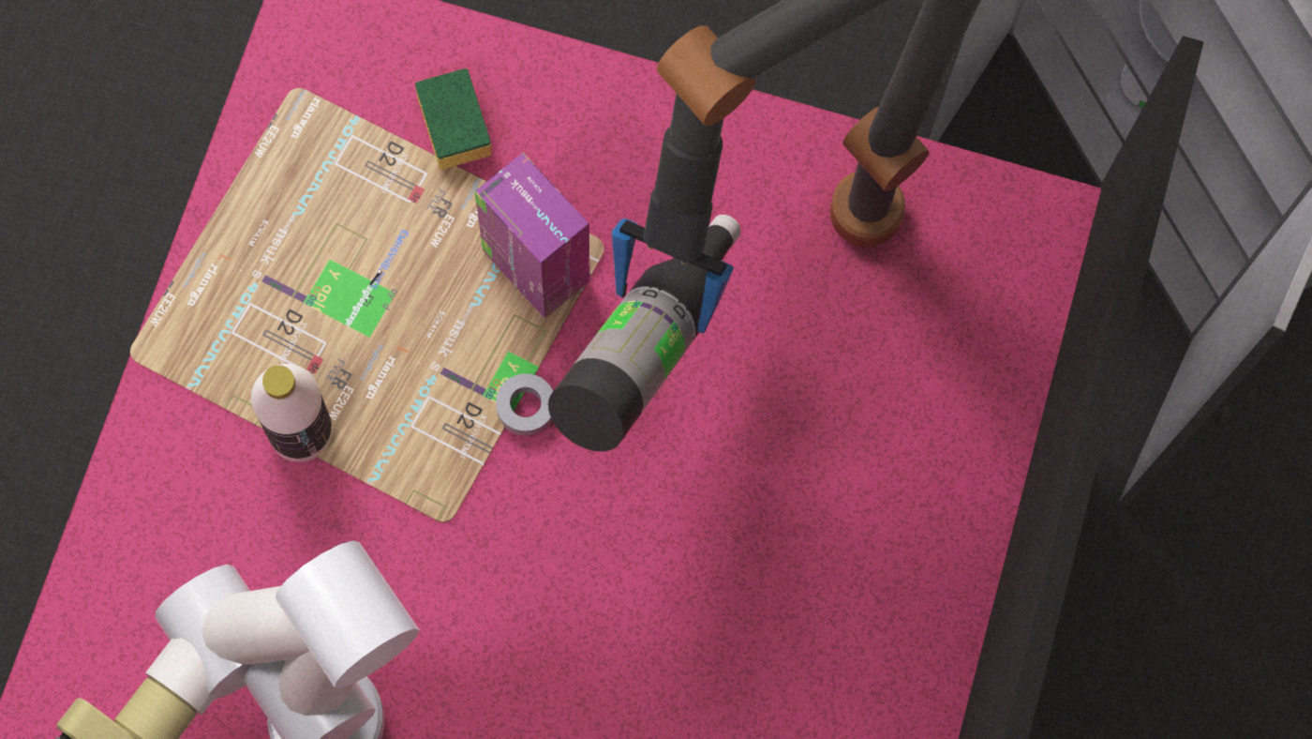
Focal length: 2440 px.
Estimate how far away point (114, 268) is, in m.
3.342
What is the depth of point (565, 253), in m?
2.378
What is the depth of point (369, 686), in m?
2.365
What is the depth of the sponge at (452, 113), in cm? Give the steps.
Actual size ≈ 9.6 cm
Endpoints: (440, 75), (467, 161)
Size in the image = √((467 - 440)² + (161 - 75)²) = 90 px
Depth = focal length · actual size / size in the image = 2440 · 9.6 / 90 = 260.3 cm
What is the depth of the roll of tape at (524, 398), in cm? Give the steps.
Actual size ≈ 6.3 cm
Endpoints: (523, 434), (525, 373)
Size in the image = √((525 - 523)² + (434 - 373)²) = 61 px
Depth = focal length · actual size / size in the image = 2440 · 6.3 / 61 = 252.0 cm
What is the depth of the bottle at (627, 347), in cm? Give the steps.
Actual size ≈ 7.5 cm
Endpoints: (600, 328), (667, 376)
Size in the image = √((667 - 600)² + (376 - 328)²) = 82 px
Depth = focal length · actual size / size in the image = 2440 · 7.5 / 82 = 223.2 cm
